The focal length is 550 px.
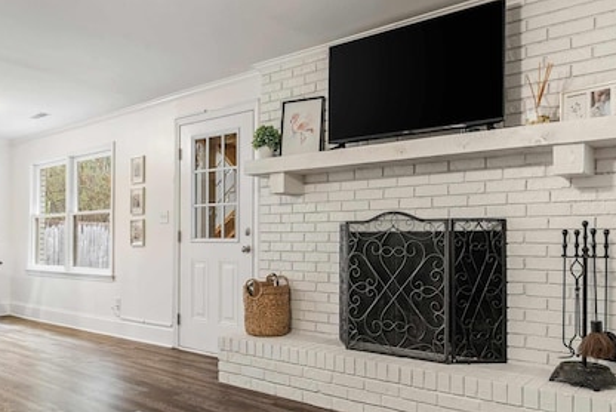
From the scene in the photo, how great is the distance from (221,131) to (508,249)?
9.01ft

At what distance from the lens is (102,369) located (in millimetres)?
4120

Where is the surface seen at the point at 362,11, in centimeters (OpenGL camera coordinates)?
(32, 118, -345)

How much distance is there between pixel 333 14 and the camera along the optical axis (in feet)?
11.4

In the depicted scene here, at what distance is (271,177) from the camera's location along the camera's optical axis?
401 cm

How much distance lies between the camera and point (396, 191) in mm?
3601

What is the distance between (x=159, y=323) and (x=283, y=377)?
2.20 meters

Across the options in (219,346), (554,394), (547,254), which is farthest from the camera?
(219,346)

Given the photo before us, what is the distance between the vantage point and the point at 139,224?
18.3 feet

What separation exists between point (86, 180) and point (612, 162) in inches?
215

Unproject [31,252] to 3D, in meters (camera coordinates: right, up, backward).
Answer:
(-3.65, -0.61, -7.02)

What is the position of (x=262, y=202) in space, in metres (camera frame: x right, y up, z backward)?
(-0.37, 0.03, -4.38)

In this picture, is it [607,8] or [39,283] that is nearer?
[607,8]

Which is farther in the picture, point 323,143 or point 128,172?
point 128,172

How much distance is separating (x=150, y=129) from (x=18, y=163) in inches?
114

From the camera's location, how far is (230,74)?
4.71 metres

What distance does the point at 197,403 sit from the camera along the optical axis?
10.8 ft

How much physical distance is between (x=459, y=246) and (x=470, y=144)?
58cm

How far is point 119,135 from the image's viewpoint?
19.5 ft

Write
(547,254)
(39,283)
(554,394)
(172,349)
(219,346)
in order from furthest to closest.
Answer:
1. (39,283)
2. (172,349)
3. (219,346)
4. (547,254)
5. (554,394)

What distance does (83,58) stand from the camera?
165 inches

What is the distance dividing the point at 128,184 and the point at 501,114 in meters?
4.00

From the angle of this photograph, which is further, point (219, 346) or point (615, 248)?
point (219, 346)
